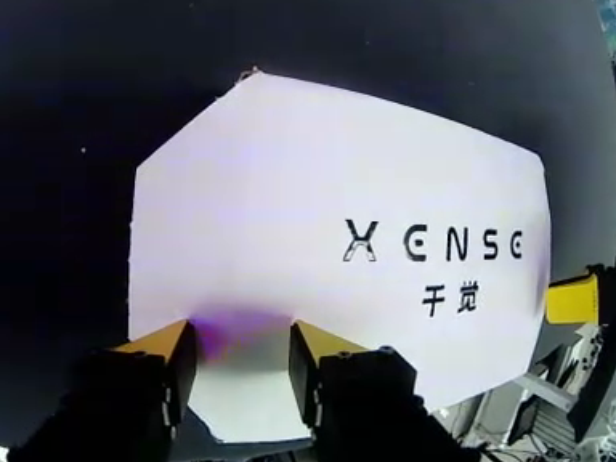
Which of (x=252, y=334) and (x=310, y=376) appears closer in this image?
(x=310, y=376)

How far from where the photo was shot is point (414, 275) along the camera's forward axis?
0.13m

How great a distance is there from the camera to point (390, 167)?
12.3 centimetres

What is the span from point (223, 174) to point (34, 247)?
0.10m

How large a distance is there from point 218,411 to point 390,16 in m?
0.22

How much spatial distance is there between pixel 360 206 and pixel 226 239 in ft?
0.15

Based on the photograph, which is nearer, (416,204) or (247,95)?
(247,95)

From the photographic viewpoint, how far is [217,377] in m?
0.11

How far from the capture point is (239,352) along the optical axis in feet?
0.35

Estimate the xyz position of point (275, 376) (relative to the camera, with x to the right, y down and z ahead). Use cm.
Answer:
(-1.0, 5.1, 11.0)

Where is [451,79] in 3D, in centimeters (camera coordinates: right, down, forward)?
(9.8, -9.5, 19.3)

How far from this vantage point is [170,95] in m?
0.13

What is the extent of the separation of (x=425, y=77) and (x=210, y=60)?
128mm

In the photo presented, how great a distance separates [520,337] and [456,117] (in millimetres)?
145

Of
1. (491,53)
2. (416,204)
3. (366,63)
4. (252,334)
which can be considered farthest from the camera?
(491,53)

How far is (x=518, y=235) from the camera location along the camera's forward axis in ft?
0.52

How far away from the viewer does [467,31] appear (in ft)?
0.65

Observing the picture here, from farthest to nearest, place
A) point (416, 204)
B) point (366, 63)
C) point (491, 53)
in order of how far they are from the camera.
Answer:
point (491, 53) > point (366, 63) > point (416, 204)

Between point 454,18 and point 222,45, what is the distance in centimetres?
17.1

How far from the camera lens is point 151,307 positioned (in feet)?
0.33

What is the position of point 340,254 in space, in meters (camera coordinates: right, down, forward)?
(0.011, 0.008, 0.116)

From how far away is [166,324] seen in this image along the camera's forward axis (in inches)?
4.00

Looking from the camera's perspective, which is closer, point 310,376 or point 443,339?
point 310,376
